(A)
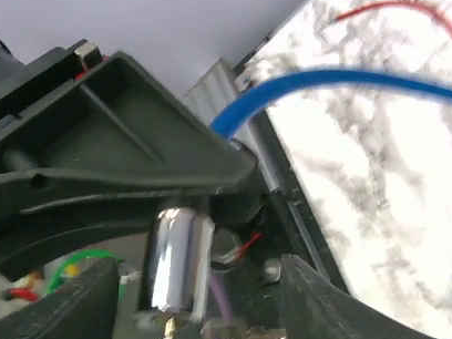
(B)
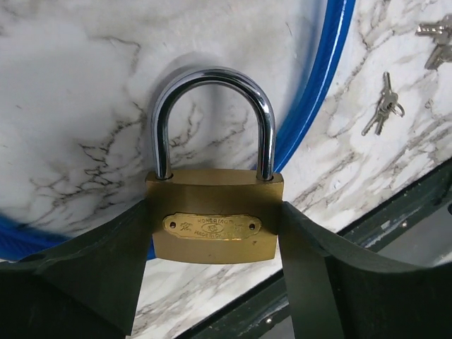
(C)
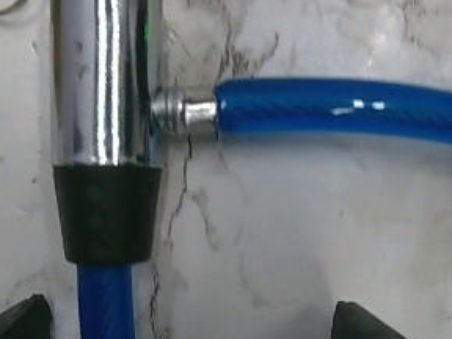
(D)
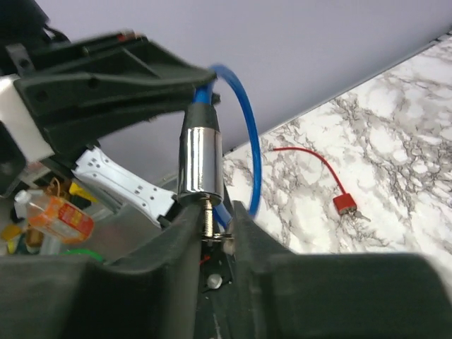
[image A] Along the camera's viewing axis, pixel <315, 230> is 511 millimetres out.
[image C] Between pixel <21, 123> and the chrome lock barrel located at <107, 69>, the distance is 32 millimetres.
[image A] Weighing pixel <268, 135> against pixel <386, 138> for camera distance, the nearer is pixel <386, 138>.
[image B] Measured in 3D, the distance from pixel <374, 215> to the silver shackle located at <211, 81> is 309 millimetres.
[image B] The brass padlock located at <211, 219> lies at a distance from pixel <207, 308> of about 167 millimetres.
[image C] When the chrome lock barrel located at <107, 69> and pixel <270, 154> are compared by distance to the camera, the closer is the chrome lock barrel located at <107, 69>.
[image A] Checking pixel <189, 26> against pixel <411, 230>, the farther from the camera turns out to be pixel <189, 26>.
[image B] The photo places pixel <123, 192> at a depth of 140 millimetres.
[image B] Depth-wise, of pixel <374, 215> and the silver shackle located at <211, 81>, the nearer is the silver shackle located at <211, 81>.
